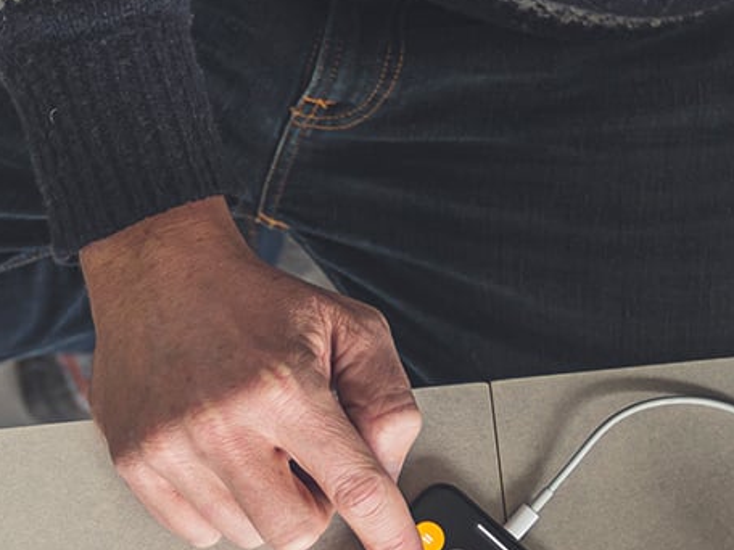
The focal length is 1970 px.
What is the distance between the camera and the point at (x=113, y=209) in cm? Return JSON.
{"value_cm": 75.2}

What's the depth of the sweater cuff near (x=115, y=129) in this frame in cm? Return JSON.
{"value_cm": 75.0}

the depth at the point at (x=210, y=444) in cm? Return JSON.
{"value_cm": 72.5}

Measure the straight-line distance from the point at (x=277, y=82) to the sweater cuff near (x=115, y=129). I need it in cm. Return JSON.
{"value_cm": 12.7}

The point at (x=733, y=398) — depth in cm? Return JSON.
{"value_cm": 75.7}

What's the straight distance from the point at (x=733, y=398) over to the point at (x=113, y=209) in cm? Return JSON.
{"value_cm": 24.9}

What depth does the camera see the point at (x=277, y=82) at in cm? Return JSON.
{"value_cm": 85.5}

